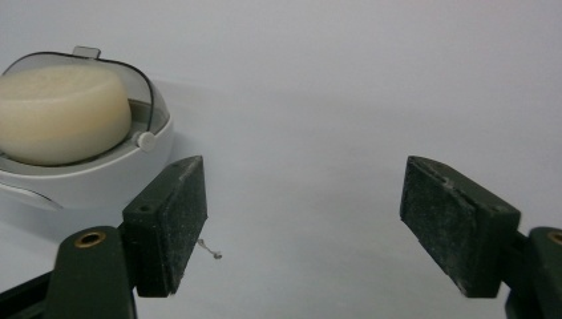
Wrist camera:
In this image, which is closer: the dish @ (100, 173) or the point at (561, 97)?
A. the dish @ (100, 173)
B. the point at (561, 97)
A
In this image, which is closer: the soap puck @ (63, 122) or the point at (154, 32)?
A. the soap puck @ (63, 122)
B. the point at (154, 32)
A
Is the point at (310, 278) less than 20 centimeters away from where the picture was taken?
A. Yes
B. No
A
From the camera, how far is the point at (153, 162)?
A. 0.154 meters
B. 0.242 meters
A
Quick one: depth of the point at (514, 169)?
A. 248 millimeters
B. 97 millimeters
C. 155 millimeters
C
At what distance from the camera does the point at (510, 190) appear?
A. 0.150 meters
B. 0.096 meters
A
